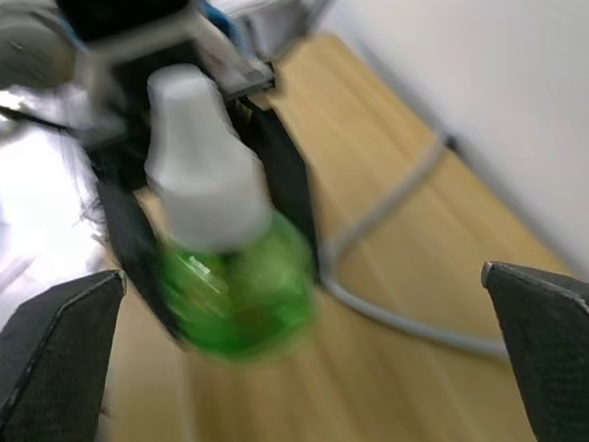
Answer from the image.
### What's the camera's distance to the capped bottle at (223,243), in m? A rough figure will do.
0.15

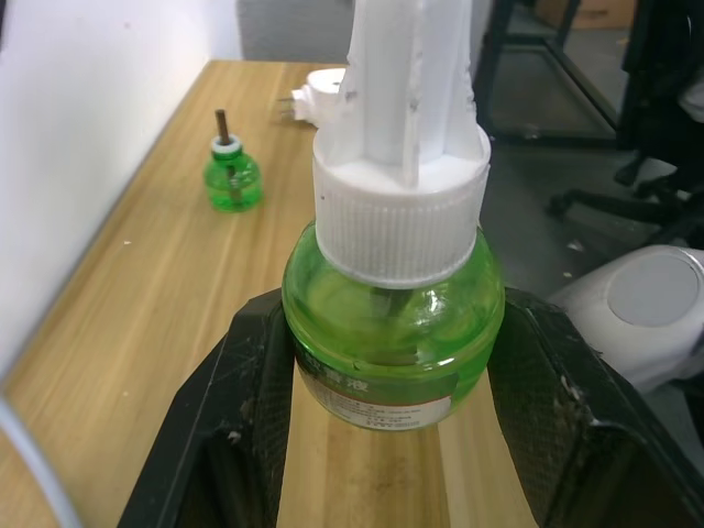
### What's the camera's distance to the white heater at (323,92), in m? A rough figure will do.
0.43

